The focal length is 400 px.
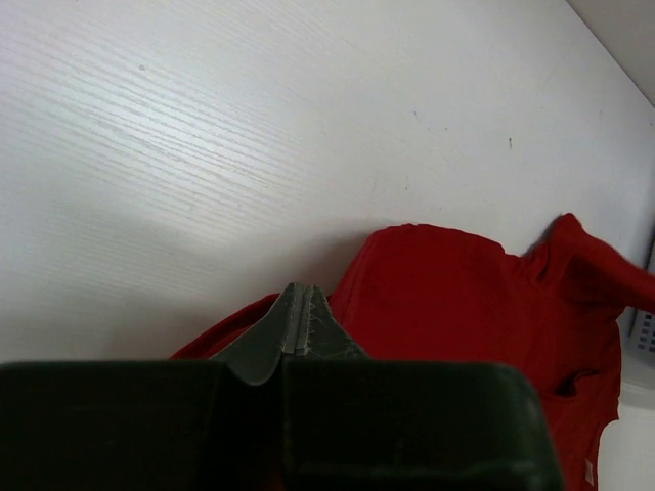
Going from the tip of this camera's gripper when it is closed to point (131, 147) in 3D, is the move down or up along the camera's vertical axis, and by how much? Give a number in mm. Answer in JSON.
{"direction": "up", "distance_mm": 74}

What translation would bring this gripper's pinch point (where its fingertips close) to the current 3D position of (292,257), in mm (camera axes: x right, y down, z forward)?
(-14, -11, 132)

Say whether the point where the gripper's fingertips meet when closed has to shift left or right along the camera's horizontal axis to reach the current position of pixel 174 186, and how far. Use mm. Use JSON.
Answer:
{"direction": "left", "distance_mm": 81}

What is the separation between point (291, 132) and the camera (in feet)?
0.89

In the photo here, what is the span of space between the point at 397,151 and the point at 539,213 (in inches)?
8.11

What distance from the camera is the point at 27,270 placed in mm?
204

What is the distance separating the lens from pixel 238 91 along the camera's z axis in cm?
25.0

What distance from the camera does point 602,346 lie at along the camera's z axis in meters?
0.52

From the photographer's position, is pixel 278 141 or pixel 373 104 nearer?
pixel 278 141

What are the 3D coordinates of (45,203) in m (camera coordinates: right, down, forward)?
(-0.142, -0.024, 0.205)

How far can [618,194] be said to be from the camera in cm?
50.5

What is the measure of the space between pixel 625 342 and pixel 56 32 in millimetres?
704

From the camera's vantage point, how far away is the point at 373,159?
30.8 centimetres

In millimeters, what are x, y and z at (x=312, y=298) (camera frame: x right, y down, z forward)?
(-2, 15, 127)

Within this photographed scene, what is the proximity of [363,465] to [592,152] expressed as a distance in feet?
1.81

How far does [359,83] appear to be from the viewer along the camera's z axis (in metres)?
0.29

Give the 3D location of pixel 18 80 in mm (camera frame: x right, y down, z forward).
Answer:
(-148, -83, 195)

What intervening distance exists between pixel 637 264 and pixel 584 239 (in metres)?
0.18

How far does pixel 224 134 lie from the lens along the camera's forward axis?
249mm

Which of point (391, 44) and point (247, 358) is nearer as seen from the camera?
point (247, 358)

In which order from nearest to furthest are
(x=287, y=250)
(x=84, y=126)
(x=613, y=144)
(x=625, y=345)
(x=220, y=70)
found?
(x=84, y=126) → (x=220, y=70) → (x=287, y=250) → (x=613, y=144) → (x=625, y=345)

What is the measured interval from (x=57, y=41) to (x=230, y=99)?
92 mm

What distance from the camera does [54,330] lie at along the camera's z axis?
21.3 centimetres

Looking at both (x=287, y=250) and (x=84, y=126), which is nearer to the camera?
(x=84, y=126)

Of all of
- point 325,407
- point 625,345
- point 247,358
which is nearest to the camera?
point 325,407

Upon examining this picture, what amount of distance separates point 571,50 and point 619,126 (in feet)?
0.45

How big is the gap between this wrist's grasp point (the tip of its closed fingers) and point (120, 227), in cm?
13.4
